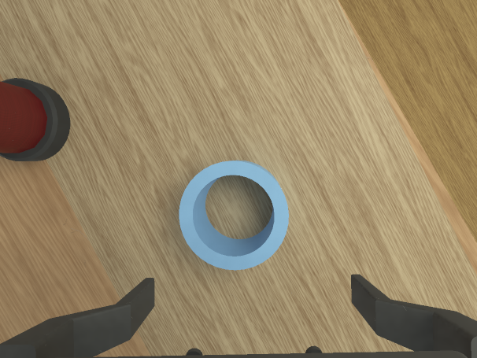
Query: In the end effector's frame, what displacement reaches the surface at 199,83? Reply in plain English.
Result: Measured from the fingertips in the gripper frame, the surface at 199,83 lies 58 mm left, 160 mm up and 141 mm forward.
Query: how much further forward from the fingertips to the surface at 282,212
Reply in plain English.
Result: Counting only the direction the gripper points, the surface at 282,212 is ahead of the jaw tips by 95 mm.
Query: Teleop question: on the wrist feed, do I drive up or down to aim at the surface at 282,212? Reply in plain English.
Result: In the wrist camera image, pointing straight at the surface at 282,212 requires the gripper to move up.
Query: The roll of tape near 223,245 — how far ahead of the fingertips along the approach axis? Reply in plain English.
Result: Projected onto the approach axis, the distance from the fingertips to the roll of tape near 223,245 comes to 123 mm.
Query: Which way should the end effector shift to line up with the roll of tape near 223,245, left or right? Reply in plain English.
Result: To line up with the roll of tape near 223,245, the gripper must shift left.
